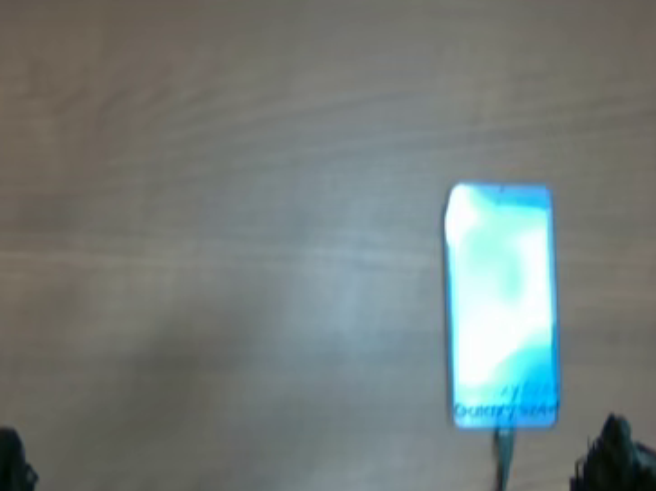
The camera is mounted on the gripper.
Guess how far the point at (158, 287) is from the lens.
39.9 cm
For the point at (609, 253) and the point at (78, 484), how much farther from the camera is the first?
6.0 cm
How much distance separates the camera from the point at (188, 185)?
41.1 cm
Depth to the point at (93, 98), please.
41.4 cm
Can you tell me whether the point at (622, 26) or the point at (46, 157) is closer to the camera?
the point at (46, 157)
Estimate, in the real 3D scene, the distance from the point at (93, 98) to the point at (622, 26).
40.6 cm
